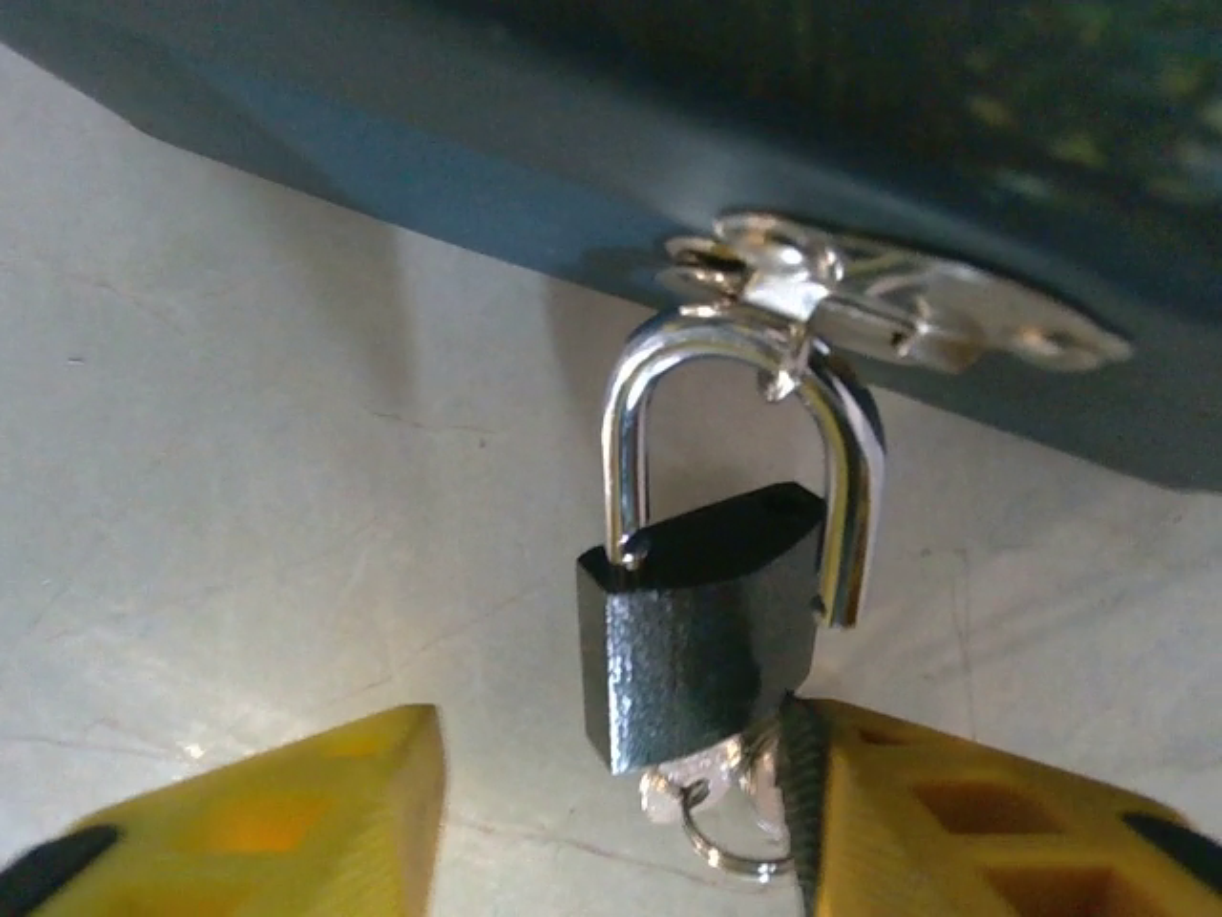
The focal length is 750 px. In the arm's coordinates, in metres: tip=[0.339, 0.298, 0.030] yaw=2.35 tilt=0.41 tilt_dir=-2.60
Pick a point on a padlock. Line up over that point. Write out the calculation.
Padlock: pixel (701, 602)
Spot straight below the gripper: (614, 744)
Error right in the picture ≈ 0.009 m
Error up in the picture ≈ 0.021 m
Picture right, in the arm's axes = (cos(yaw), sin(yaw)) = (cos(2.35), sin(2.35)) = (-0.703, 0.711)
Picture up, in the arm's axes = (-sin(yaw), cos(yaw)) = (-0.711, -0.703)
Move = error right × picture right + error up × picture up = 0.009 × (-0.703, 0.711) + 0.021 × (-0.711, -0.703) = (-0.021, -0.008) m
Goal = tip + move = (0.339, 0.298) + (-0.021, -0.008) = (0.318, 0.290) m
Distance to move = √((-0.021)² + (-0.008)²) = 0.022 m
Already lined up (within 0.02 m)? 0.022 ≥ 0.02, so no
